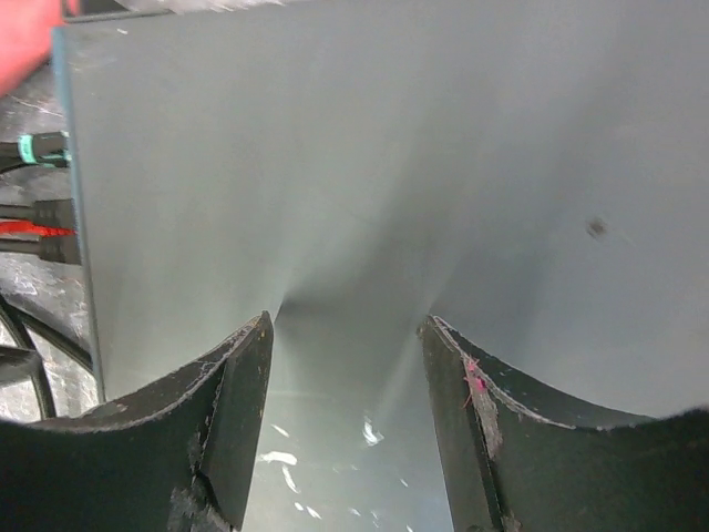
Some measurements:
**Question:** Under 40 cm from my fingertips to the red cloth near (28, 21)? Yes or no?
**Answer:** Yes

